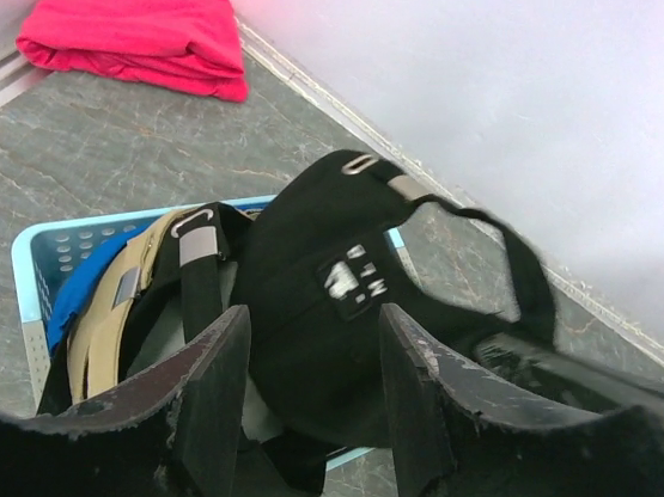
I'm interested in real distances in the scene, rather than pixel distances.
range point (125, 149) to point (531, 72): 39.8cm
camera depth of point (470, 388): 8.2cm
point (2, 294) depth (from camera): 34.4cm
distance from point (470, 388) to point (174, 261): 19.9cm
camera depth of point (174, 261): 24.8cm
